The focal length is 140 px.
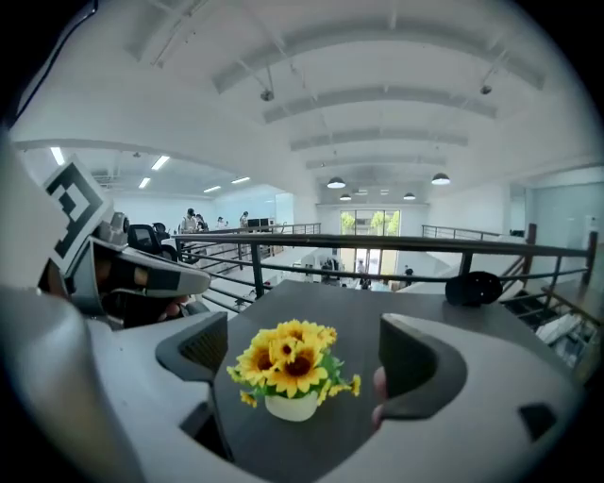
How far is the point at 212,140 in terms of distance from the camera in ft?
6.266

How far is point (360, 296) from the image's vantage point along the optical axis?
65.7cm

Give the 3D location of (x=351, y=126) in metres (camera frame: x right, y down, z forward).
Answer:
(1.421, -3.350, 3.329)

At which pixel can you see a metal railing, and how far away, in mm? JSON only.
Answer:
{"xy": [377, 245], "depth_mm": 739}

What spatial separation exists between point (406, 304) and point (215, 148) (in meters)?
3.129

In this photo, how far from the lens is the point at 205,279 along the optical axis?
145 mm

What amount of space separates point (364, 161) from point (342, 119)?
2.190m

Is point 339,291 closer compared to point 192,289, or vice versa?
point 192,289

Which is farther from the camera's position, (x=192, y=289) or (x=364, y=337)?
(x=364, y=337)

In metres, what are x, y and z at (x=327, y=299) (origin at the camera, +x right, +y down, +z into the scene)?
(0.118, 0.269, 0.650)

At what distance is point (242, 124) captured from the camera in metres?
2.436

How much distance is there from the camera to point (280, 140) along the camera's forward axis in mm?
3840

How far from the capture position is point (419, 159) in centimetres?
399.0

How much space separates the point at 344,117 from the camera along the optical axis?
294.3 cm

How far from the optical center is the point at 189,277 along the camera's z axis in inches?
4.99

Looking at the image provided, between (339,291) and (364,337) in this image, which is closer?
(364,337)

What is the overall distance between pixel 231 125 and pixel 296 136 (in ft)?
7.388

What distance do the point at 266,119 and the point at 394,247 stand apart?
4063mm

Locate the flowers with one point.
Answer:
[288, 363]
